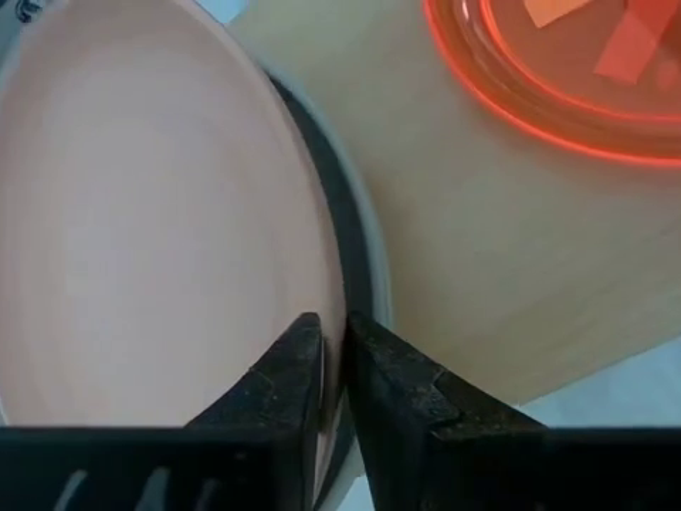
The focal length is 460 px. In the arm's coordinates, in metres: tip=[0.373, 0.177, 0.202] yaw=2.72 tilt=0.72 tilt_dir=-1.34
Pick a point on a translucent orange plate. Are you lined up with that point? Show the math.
Translucent orange plate: at (612, 75)
Where the gripper would land if it went straight down: (404, 344)
Error right in the picture ≈ 0.070 m
Error up in the picture ≈ 0.079 m
Picture right, in the arm's axes = (cos(yaw), sin(yaw)) = (cos(2.72), sin(2.72)) = (-0.912, 0.409)
Picture up, in the arm's axes = (-sin(yaw), cos(yaw)) = (-0.409, -0.912)
Move = error right × picture right + error up × picture up = 0.070 × (-0.912, 0.409) + 0.079 × (-0.409, -0.912) = (-0.096, -0.043) m
New position = tip + move = (0.373, 0.177) + (-0.096, -0.043) = (0.277, 0.134) m
Length of the move = √((-0.096)² + (-0.043)²) = 0.105 m
Lined up (within 0.02 m)? 0.105 ≥ 0.02, so no
